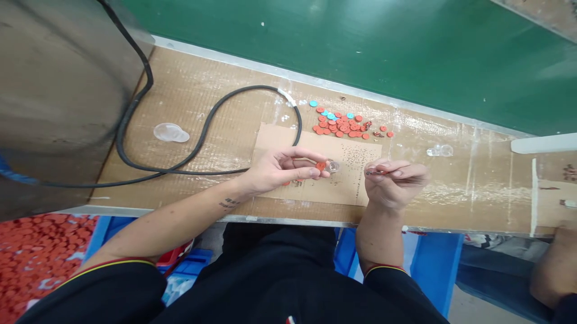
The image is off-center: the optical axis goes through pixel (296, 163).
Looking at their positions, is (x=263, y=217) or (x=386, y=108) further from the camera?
(x=386, y=108)

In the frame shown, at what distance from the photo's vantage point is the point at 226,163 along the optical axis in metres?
0.27

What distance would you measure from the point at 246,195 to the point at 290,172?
8.6cm

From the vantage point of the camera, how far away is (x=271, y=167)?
0.19 m

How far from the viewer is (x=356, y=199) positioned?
319 mm

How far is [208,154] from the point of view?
0.27 m

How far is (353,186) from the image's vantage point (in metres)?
0.32

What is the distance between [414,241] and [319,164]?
0.80m

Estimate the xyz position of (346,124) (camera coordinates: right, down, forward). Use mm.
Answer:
(113, -117, 321)

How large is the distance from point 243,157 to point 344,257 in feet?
1.95

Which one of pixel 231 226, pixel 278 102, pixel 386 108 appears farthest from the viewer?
pixel 231 226

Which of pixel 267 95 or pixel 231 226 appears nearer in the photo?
pixel 267 95

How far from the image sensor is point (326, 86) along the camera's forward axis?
32.5cm

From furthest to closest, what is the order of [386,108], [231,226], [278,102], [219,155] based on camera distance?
1. [231,226]
2. [386,108]
3. [278,102]
4. [219,155]

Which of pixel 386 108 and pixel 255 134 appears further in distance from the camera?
pixel 386 108

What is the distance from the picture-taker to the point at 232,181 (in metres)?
0.20

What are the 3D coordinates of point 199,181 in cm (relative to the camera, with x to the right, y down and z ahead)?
(-17.9, 4.7, 26.1)

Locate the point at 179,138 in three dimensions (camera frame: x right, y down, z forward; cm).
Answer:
(-19.4, -5.3, 23.5)

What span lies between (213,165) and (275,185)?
162mm

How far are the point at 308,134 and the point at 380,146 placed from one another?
0.18 metres

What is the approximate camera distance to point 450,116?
402 mm

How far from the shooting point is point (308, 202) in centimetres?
29.6

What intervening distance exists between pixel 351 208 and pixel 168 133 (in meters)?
0.40
